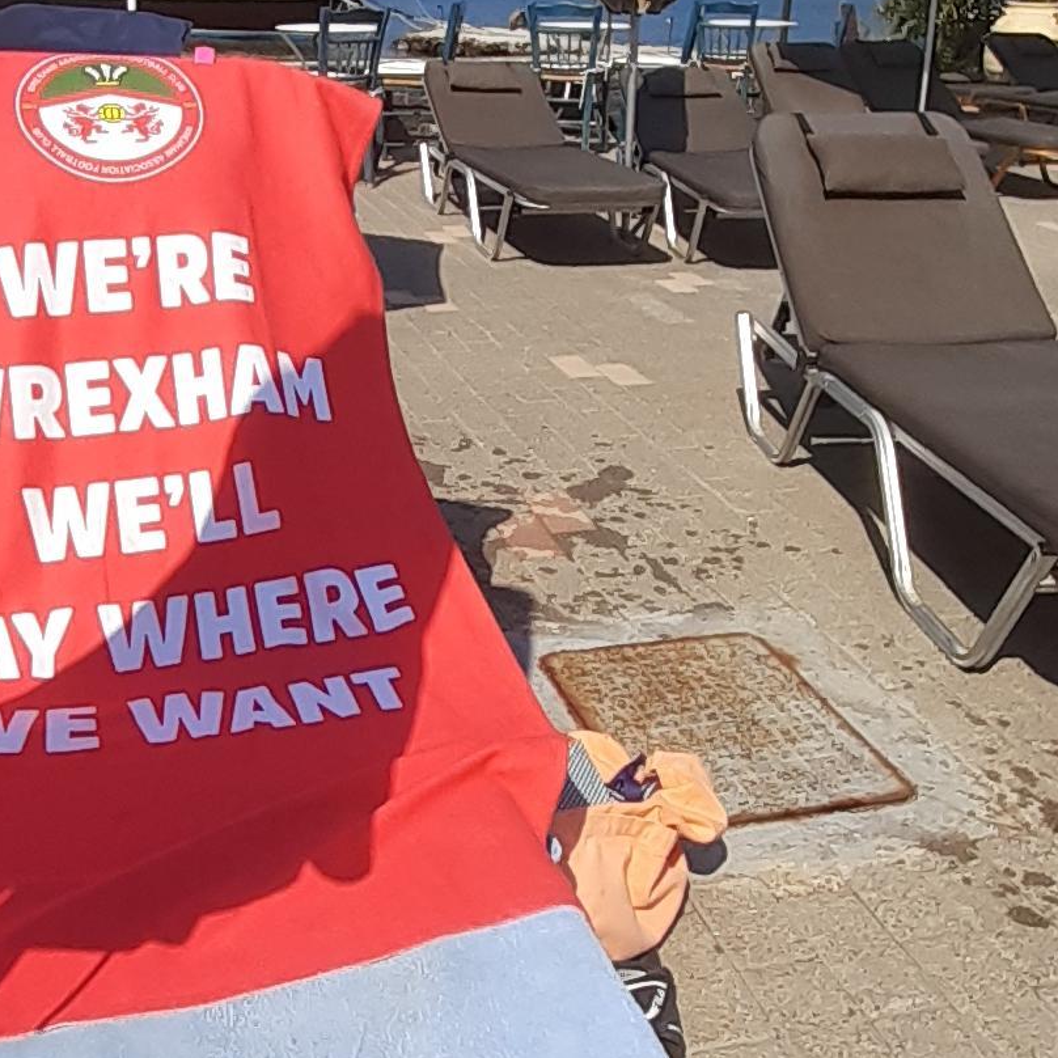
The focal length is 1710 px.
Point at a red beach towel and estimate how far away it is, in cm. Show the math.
Position in the image: (136, 572)
Edge pixels: (96, 56), (157, 1007)
Apparent size = √((157 - 96)² + (1007 - 56)²) = 953 px
Physical size ≈ 112.3 cm
Depth = focal length · physical size / apparent size = 1710 · 112.3 / 953 = 201.5 cm
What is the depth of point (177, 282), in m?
2.207
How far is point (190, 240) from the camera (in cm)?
223.0
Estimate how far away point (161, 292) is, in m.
2.201
